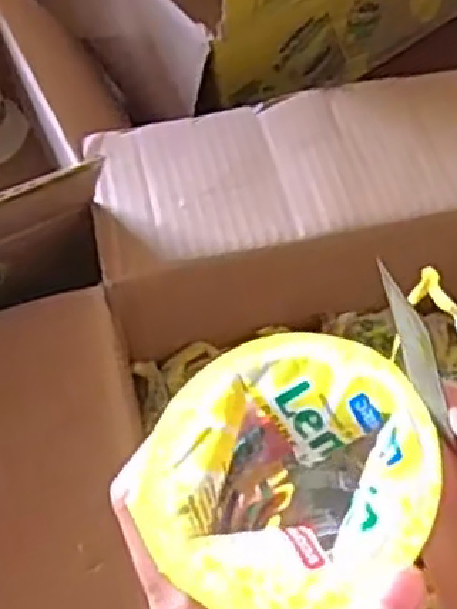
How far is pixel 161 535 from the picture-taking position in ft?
0.750

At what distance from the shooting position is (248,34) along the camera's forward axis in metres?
0.612

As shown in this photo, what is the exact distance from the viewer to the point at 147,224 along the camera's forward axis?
52.6 cm

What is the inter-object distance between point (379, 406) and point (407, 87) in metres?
0.394

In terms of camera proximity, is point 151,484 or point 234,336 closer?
point 151,484

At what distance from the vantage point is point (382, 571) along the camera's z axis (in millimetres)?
213

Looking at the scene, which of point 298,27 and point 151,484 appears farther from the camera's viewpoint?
point 298,27

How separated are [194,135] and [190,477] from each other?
1.201 ft

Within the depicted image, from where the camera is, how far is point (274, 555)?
0.732ft

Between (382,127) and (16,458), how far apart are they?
28.8 cm

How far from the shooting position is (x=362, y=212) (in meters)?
0.525

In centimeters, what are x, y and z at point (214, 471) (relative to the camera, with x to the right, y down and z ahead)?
(-0.3, 4.2, 23.6)

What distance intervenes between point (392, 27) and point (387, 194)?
253 millimetres

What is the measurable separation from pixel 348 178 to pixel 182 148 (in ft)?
0.343

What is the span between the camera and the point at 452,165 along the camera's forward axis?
53.8 cm

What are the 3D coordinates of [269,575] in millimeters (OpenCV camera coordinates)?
(10, 63, 220)

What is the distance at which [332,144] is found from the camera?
55.5 cm

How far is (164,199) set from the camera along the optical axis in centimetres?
53.7

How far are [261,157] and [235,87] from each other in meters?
0.119

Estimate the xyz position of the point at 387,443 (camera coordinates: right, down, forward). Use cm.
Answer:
(4.0, 3.5, 23.2)
